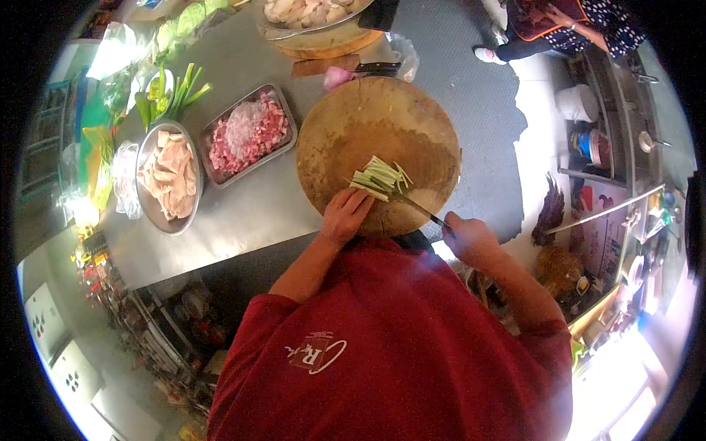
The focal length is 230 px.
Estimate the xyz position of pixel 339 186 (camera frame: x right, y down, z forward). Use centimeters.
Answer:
(-4.5, -9.4, 49.8)

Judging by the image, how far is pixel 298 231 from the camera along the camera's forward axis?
65.7cm

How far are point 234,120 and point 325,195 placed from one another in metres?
0.301

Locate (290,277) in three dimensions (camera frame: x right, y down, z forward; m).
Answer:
(-0.131, 0.093, 0.407)

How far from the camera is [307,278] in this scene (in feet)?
1.338

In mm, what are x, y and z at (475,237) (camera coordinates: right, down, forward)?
(207, 16, 366)

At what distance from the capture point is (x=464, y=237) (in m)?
0.370

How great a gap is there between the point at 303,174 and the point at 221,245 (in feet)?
1.343

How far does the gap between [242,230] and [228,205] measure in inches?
3.51

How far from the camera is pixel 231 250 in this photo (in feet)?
2.129

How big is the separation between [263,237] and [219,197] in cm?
19.6

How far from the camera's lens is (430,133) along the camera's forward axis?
444mm

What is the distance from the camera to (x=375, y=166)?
0.475m

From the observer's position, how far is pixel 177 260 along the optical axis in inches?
26.37

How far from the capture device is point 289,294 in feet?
1.251

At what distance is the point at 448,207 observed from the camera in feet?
4.231

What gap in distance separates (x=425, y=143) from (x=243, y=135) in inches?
16.99

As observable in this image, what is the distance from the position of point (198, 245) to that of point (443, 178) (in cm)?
79.1
